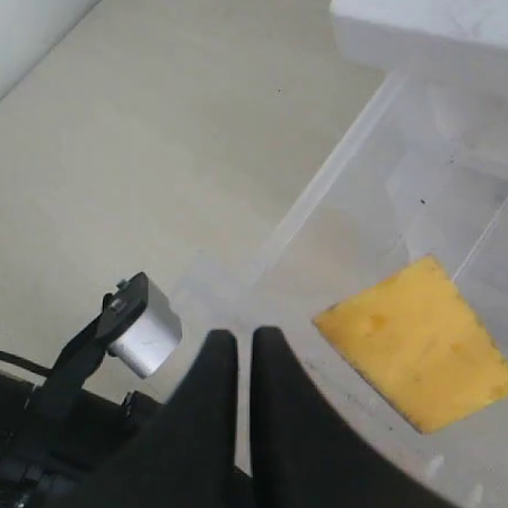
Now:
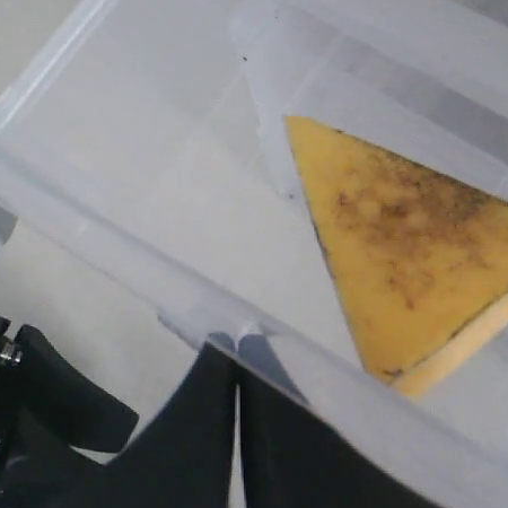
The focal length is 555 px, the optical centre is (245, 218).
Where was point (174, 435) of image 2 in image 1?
on the gripper
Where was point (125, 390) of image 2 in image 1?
hidden
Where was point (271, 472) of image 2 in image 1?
on the gripper
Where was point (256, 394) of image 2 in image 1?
on the gripper
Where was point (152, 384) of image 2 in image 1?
hidden
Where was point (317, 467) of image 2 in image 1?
on the gripper
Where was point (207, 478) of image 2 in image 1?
on the gripper
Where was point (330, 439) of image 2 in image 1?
on the gripper
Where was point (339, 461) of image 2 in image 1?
on the gripper
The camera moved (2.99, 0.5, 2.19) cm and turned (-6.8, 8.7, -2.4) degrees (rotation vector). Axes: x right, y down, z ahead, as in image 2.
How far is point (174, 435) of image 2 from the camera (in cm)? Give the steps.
In image 1: it moves with the camera, so can't triangulate
Estimated depth ≈ 7.6 cm
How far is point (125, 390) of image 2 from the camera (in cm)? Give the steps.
In image 1: hidden, so can't triangulate
Estimated depth ≈ 32.5 cm
